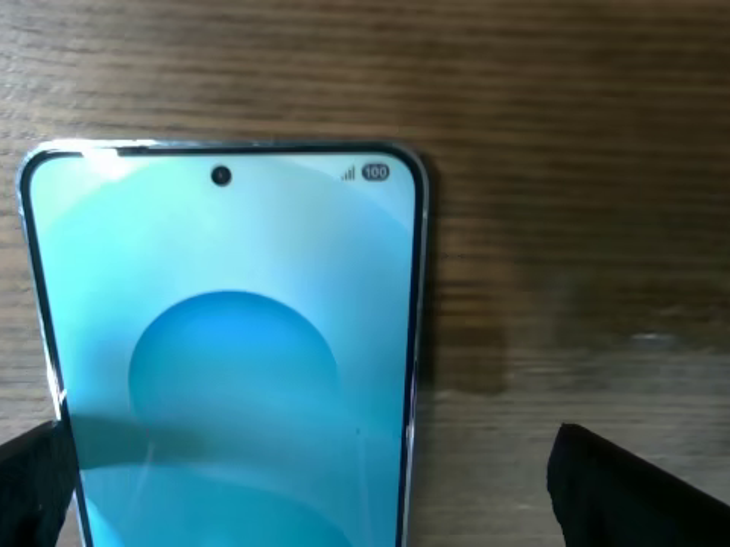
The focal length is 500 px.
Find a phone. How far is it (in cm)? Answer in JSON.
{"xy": [225, 256], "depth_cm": 9.2}
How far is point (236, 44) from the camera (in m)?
0.09
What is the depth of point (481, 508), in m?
0.12
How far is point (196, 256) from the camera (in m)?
0.09
